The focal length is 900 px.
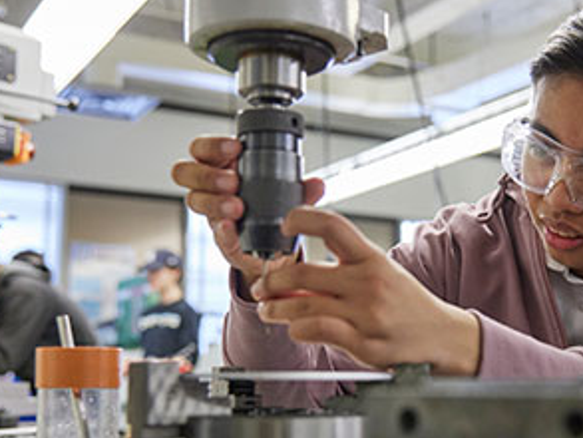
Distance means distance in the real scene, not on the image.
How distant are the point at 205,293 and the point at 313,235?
6.94 metres

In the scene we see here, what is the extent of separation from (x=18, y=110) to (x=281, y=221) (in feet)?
4.30

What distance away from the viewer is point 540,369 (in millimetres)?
808

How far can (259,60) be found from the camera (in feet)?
2.56

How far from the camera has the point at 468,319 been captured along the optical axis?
0.79 meters

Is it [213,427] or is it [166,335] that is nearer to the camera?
[213,427]

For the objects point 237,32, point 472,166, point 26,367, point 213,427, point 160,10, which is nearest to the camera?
point 213,427

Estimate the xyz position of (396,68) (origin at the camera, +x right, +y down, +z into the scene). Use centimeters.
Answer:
(72, -102, 617)

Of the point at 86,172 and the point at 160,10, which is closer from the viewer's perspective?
the point at 160,10

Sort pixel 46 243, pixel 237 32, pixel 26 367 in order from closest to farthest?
pixel 237 32 < pixel 26 367 < pixel 46 243

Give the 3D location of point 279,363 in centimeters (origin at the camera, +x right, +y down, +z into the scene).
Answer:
(-1, 17, 106)

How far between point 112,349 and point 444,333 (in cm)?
38

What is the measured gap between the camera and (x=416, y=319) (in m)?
0.76

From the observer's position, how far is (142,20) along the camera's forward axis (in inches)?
208

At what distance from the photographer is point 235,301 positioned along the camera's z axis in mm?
1071

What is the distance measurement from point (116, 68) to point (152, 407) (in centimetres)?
502

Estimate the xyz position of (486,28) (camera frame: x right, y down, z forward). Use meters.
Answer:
(1.33, -1.30, 6.12)

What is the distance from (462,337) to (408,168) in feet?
12.6

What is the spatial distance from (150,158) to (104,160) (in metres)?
0.37

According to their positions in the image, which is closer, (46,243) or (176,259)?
(176,259)

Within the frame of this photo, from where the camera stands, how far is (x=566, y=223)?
3.81 feet

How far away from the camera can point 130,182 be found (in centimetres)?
737

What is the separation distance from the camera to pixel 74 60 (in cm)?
200
